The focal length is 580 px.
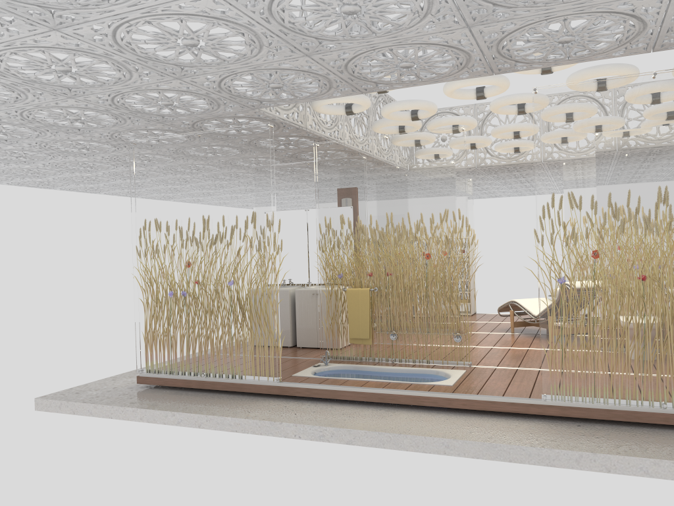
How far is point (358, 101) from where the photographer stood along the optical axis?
672 centimetres

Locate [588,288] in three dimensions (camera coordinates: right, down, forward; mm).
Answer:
(2024, 289, 4704)

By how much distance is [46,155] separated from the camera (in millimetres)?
8343

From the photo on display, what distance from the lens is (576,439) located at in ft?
14.3

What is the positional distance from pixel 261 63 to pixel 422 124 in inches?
296

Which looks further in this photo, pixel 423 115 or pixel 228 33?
pixel 423 115

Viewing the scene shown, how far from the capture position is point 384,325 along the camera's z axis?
6703 millimetres

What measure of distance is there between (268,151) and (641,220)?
134 inches

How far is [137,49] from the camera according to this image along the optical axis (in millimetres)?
4174

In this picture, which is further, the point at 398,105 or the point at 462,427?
the point at 398,105

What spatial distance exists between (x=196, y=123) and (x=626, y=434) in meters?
5.21

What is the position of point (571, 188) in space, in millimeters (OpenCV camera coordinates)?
(1906, -521, 4742)

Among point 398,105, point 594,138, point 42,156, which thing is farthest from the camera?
point 42,156

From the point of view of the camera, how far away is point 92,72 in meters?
4.66

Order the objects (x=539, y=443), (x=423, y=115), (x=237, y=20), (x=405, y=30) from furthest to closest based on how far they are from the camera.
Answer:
(x=423, y=115)
(x=539, y=443)
(x=405, y=30)
(x=237, y=20)

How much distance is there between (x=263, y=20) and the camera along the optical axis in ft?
12.2

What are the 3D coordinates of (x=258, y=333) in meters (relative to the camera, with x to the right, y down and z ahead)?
(-0.80, 0.81, 5.92)

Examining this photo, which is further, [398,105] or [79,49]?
[398,105]

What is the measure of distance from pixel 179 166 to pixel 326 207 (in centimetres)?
176

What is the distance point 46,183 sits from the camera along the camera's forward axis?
11.4m

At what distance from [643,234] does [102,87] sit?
4646 mm

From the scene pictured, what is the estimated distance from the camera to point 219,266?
20.0 feet

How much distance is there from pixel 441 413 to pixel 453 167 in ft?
8.71
